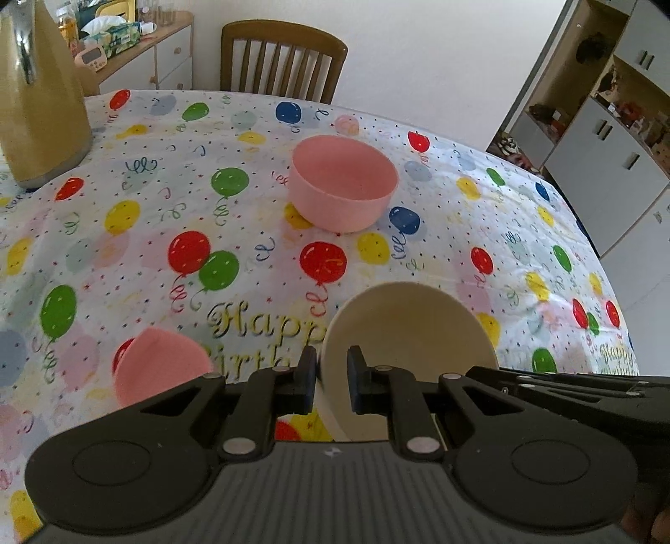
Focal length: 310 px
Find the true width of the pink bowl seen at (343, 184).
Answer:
Measured across, the pink bowl seen at (343, 184) comes to 10.5 centimetres.
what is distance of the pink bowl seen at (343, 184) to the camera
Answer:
The distance between the lens and the pink bowl seen at (343, 184) is 34.6 centimetres.
